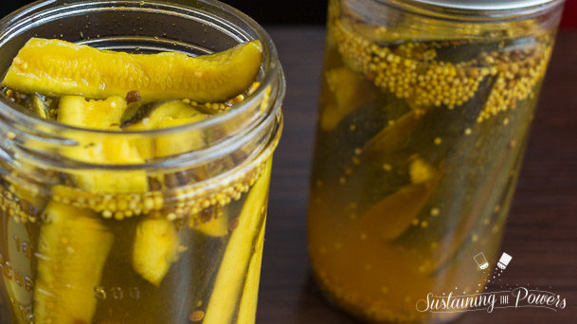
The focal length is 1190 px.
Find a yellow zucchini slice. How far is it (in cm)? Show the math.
Location: (131, 72)
Edge pixels: (9, 70), (254, 74)
Apparent span = sqrt((254 - 9)^2 + (74 - 70)^2) = 245 px
Actual span ≈ 6.5 cm
Distance = focal length * actual span / apparent span = 1190 * 6.5 / 245 = 31.6 cm
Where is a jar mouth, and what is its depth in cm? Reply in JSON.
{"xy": [119, 6], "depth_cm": 34.1}
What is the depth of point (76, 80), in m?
0.317
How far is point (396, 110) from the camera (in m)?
0.375
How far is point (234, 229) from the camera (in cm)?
31.5
